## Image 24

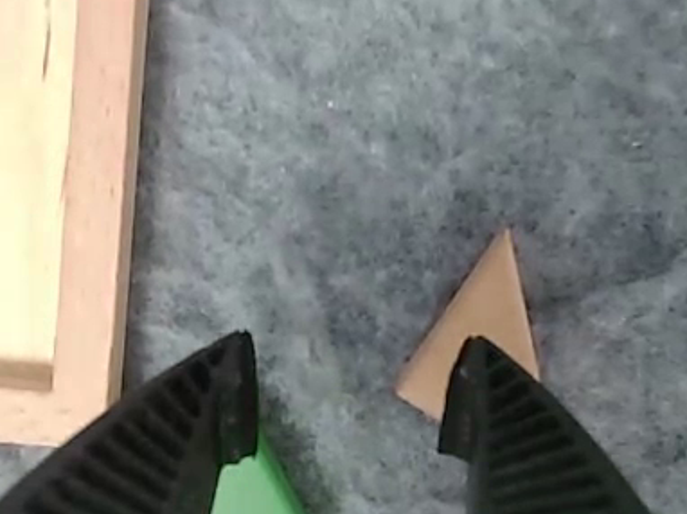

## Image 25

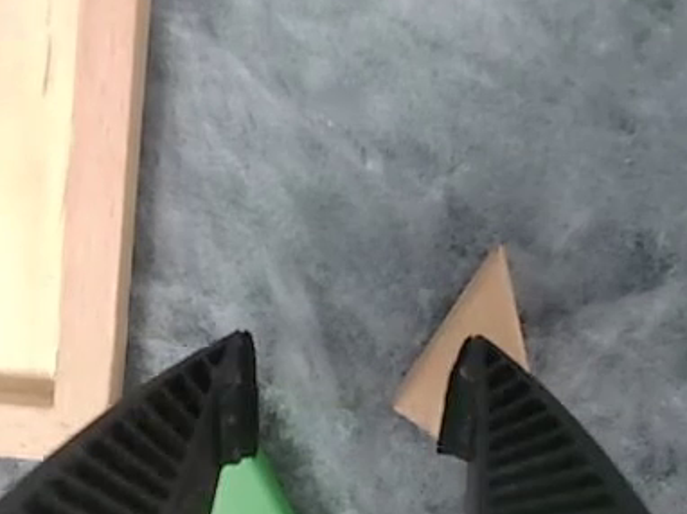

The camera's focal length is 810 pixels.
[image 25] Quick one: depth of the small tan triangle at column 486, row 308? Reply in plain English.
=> The range from the camera to the small tan triangle at column 486, row 308 is 14.2 cm.
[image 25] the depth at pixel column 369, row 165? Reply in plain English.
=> Pixel column 369, row 165 sits 14.6 cm from the camera.
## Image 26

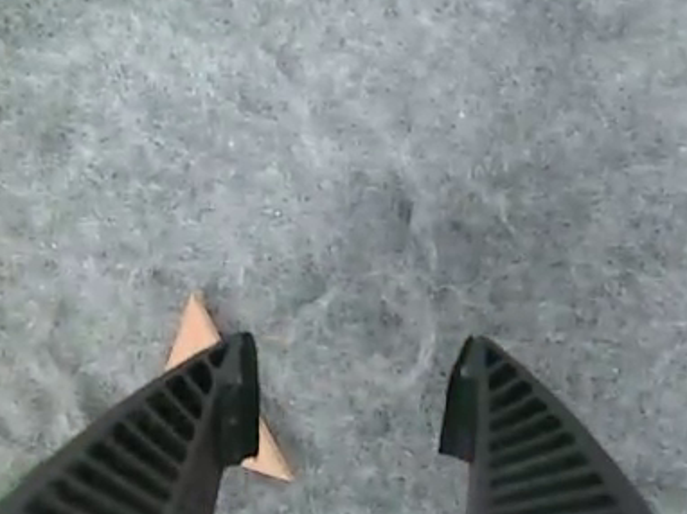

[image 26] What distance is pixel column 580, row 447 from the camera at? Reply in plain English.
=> From the lens, pixel column 580, row 447 is about 10.1 cm away.
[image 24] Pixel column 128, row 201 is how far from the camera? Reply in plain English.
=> In camera coordinates, pixel column 128, row 201 has a depth of 13.9 cm.
